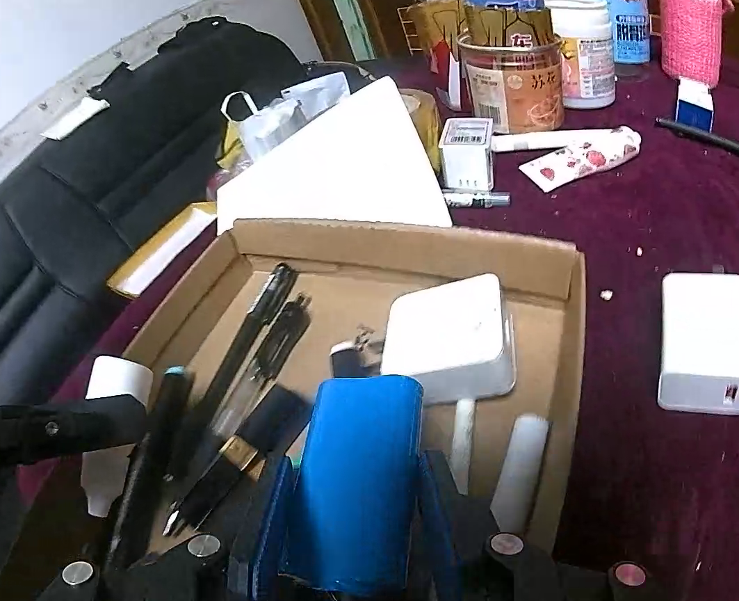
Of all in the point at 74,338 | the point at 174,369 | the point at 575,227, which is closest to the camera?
the point at 174,369

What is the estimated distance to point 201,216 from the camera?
98.1cm

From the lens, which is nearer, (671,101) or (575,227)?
(575,227)

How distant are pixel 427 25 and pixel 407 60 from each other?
1.059 metres

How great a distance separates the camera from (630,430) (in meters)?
0.146

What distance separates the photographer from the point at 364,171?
25.3 cm

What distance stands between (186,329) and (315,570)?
177 mm

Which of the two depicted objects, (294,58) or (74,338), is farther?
(294,58)

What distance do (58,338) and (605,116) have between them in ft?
3.487

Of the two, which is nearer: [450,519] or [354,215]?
[450,519]

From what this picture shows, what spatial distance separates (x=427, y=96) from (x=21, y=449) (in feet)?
1.055

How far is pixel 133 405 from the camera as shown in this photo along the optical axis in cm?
13.5

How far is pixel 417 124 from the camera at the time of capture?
0.897ft

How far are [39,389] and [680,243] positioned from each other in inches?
43.65

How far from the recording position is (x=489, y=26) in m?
0.254

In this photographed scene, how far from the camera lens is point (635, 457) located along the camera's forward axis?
0.138m

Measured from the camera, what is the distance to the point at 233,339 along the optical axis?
235 millimetres

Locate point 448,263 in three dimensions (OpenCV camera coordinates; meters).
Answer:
(0.038, -0.018, 0.206)

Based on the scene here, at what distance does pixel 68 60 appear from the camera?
0.890 m

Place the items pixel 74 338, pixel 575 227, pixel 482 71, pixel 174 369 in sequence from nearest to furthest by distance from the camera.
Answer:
pixel 174 369 → pixel 575 227 → pixel 482 71 → pixel 74 338

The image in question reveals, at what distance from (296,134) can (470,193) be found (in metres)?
0.122

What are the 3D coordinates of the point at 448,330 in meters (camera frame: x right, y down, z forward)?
(0.031, 0.011, 0.165)

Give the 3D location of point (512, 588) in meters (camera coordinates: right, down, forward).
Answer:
(0.026, 0.050, 0.060)
